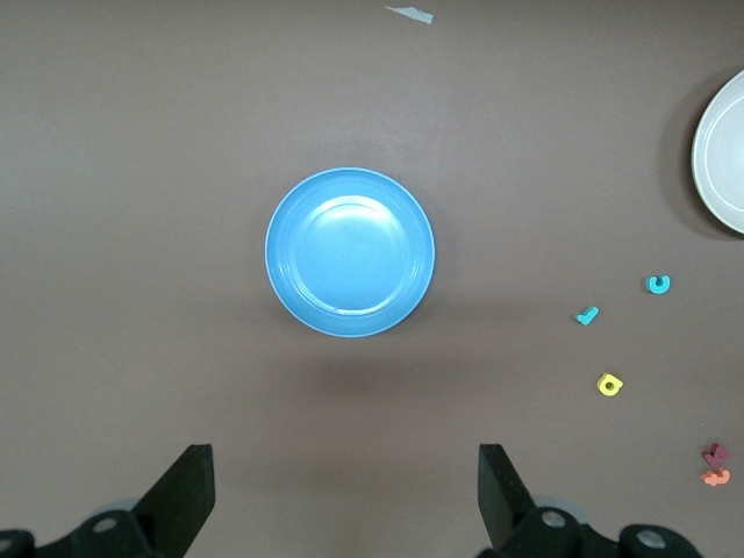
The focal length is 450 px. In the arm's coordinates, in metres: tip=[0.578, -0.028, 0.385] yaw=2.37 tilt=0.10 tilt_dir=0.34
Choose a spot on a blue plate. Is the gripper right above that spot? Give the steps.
Blue plate: at (349, 252)
Where the gripper would land: (380, 280)
Offset right in the picture ≈ -0.037 m
Offset up in the picture ≈ 0.034 m
Picture right, in the arm's axes = (cos(yaw), sin(yaw)) = (cos(2.37), sin(2.37)) = (-0.717, 0.697)
Picture up, in the arm's axes = (-sin(yaw), cos(yaw)) = (-0.697, -0.717)
Move = offset right × picture right + offset up × picture up = -0.037 × (-0.717, 0.697) + 0.034 × (-0.697, -0.717) = (0.003, -0.050) m
New position = tip + move = (0.578, -0.028) + (0.003, -0.050) = (0.581, -0.078) m
Length of the move = √(0.003² + (-0.050)²) = 0.050 m
Lined up (within 0.02 m)? 0.050 ≥ 0.02, so no
